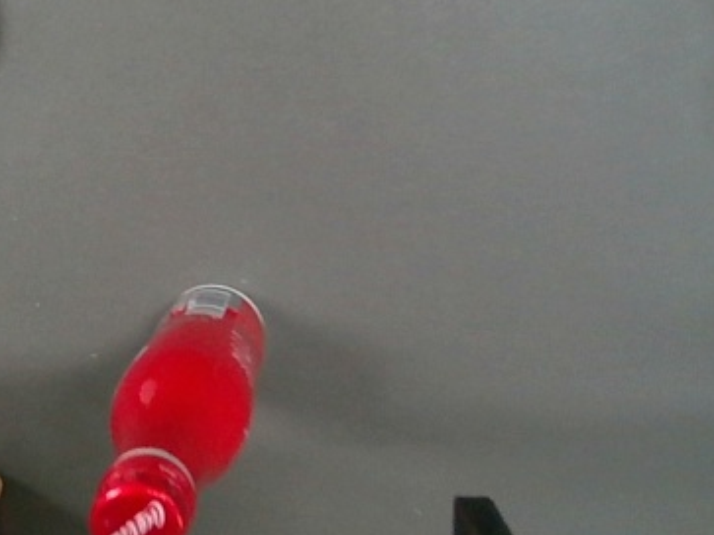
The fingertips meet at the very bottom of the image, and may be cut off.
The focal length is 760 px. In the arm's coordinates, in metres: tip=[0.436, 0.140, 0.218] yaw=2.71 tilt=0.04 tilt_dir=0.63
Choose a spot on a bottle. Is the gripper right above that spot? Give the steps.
Bottle: pixel (183, 400)
Spot straight below the gripper: (259, 285)
Offset right in the image ≈ -0.022 m
Offset up in the image ≈ -0.015 m
Image right, in the arm's axes = (cos(yaw), sin(yaw)) = (cos(2.71), sin(2.71)) = (-0.908, 0.418)
Image up, in the arm's axes = (-sin(yaw), cos(yaw)) = (-0.418, -0.908)
Move = offset right · image right + offset up · image up = -0.022 · (-0.908, 0.418) + (-0.015) · (-0.418, -0.908) = (0.026, 0.004) m
New position = tip + move = (0.436, 0.140) + (0.026, 0.004) = (0.462, 0.144) m
Length of the move = √(0.026² + 0.004²) = 0.026 m
Lined up (within 0.02 m)? 0.026 ≥ 0.02, so no
